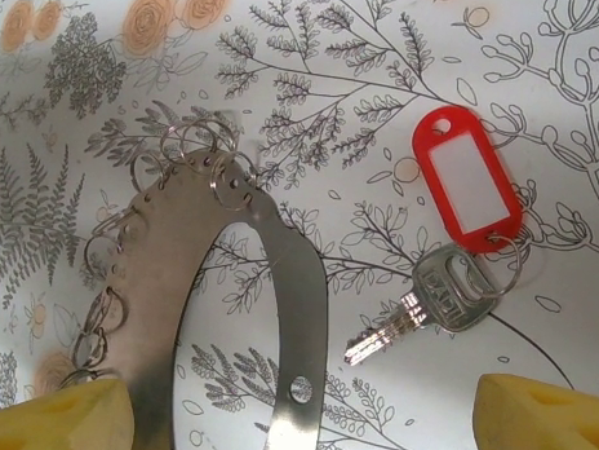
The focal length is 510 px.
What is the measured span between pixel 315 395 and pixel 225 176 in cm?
9.3

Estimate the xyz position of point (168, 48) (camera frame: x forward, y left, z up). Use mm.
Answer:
(247, 65, 88)

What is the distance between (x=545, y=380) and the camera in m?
0.14

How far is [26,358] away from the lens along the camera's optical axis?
10.51 inches

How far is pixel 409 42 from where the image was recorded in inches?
6.87

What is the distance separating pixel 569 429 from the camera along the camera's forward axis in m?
0.07

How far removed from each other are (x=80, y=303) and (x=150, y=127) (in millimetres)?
94

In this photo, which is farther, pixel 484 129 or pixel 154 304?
pixel 154 304

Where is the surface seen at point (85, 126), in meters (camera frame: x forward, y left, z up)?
(0.274, 0.118, 0.054)

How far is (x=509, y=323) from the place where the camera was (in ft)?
0.47

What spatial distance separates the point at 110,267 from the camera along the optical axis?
0.24m

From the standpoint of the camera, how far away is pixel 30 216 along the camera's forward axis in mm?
289

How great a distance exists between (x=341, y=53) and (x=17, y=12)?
0.28 m

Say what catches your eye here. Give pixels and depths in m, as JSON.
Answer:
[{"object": "red tag", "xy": [469, 176], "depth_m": 0.154}]

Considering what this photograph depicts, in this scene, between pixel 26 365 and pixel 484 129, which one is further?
pixel 26 365

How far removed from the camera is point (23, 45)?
0.33 meters

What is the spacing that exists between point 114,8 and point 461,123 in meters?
0.22

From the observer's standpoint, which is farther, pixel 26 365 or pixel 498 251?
pixel 26 365
